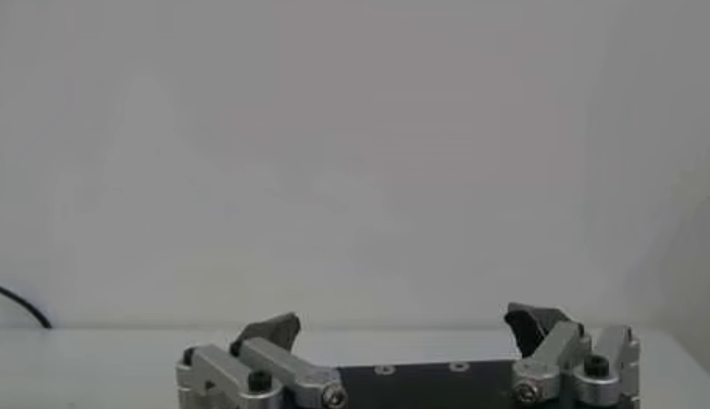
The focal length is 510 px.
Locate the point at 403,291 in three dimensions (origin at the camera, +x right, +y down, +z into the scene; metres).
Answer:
(0.055, 0.098, 0.575)

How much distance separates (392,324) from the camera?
1.925 feet

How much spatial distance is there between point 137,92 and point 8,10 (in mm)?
161

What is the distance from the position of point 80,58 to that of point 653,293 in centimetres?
66.7

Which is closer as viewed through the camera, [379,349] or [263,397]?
[263,397]

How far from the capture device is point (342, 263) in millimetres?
577

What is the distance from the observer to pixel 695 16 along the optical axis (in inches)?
18.49

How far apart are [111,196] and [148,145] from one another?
7.8cm

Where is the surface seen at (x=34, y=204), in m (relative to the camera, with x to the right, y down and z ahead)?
(-0.371, 0.000, 0.606)

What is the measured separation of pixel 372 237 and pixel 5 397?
1.259ft

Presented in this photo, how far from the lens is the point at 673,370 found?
1.505 feet

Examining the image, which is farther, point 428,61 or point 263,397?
point 428,61

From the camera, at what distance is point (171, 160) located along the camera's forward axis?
57.4 centimetres

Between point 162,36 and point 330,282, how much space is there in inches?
12.54

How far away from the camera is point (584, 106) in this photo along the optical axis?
50.3 centimetres

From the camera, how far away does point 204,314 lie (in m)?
0.613

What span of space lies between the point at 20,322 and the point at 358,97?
19.58 inches

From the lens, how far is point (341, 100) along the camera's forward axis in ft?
1.754

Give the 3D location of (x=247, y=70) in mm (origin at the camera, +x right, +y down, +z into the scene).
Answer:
(-111, -139, 539)

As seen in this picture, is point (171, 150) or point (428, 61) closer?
point (428, 61)

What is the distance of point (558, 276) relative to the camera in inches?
21.53

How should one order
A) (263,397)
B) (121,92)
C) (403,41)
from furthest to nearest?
(121,92), (403,41), (263,397)

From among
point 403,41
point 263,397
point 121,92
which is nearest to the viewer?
point 263,397
